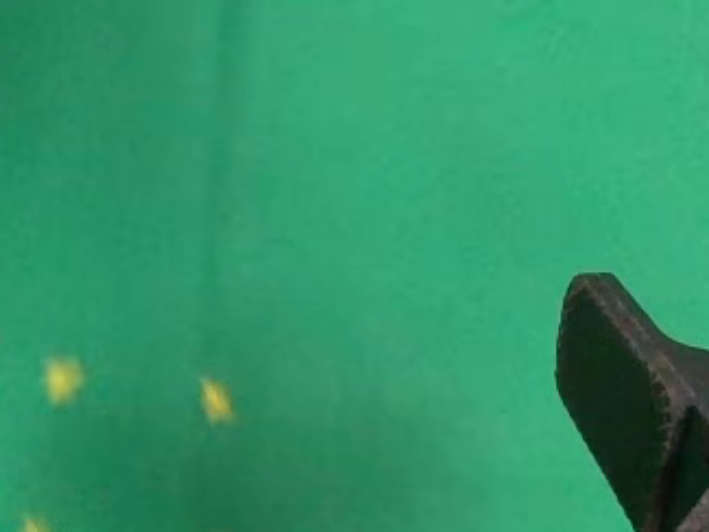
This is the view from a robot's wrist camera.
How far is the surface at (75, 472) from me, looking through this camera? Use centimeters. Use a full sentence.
The surface at (75, 472) has a depth from the camera of 36.1 cm.
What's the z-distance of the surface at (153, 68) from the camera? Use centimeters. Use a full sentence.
The surface at (153, 68) is at a depth of 40.2 cm.
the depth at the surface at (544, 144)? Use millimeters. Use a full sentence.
Along the camera's viewing axis, the surface at (544, 144) is 433 mm out.
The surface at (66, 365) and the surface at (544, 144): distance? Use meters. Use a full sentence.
The vector from the surface at (66, 365) to the surface at (544, 144) has a length of 0.226 m.
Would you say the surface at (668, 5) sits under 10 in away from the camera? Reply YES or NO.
NO
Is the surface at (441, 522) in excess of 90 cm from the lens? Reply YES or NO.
NO
